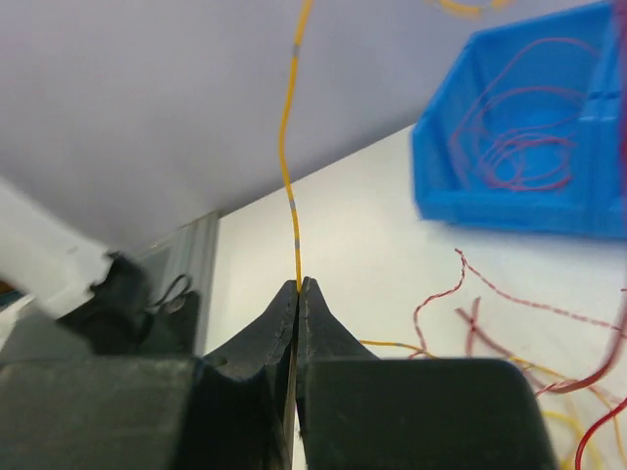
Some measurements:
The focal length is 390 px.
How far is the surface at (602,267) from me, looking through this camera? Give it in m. 0.314m
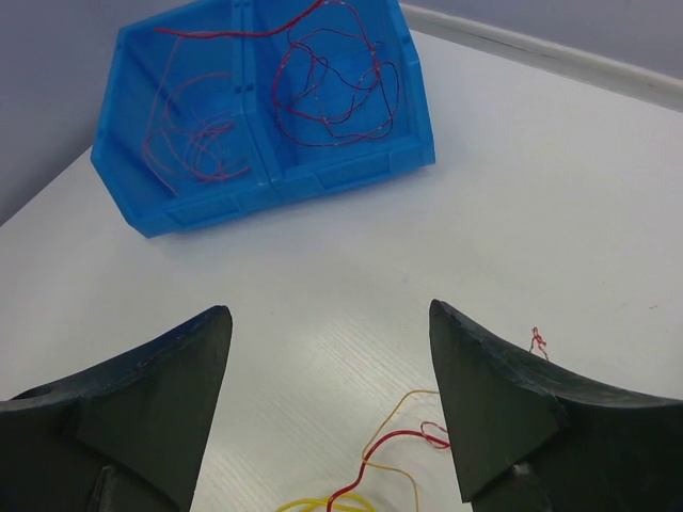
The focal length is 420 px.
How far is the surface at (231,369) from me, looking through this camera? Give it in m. 0.372m
